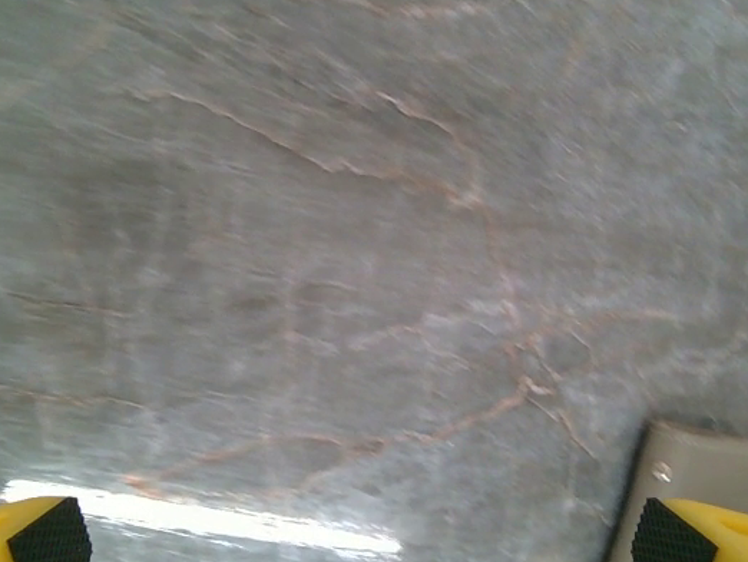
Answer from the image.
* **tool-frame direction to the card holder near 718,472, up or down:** down
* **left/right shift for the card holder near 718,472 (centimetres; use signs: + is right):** +14
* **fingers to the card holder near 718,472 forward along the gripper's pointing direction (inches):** 4
